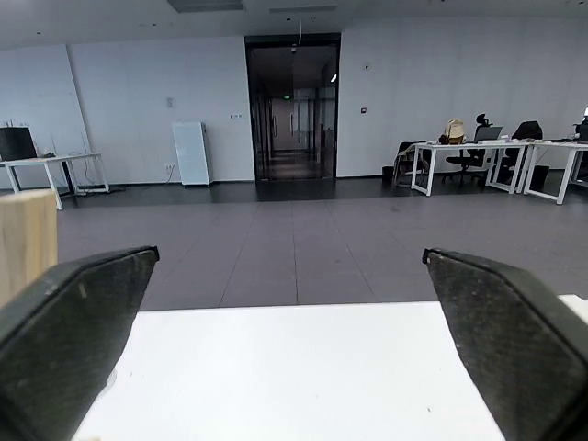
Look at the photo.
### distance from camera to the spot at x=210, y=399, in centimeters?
29.5 centimeters

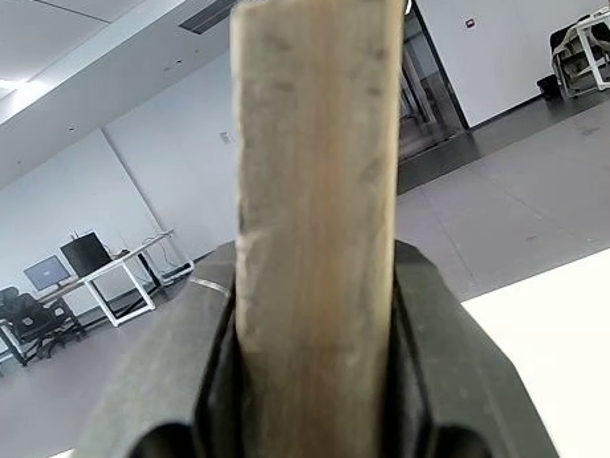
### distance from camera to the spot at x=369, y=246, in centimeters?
6.2 centimeters

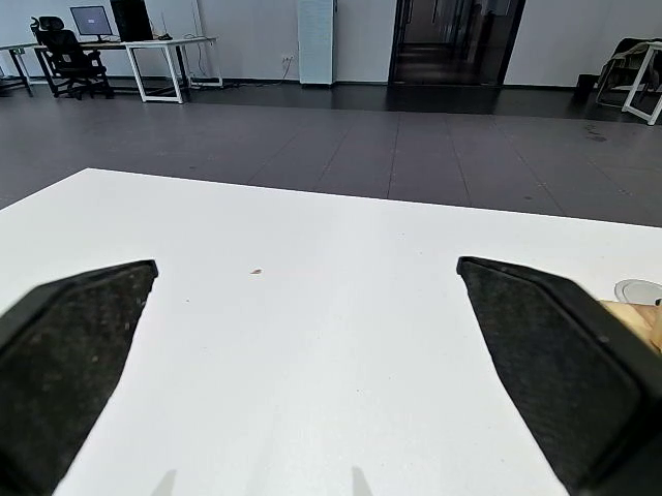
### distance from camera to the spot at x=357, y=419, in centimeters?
18.5 centimeters

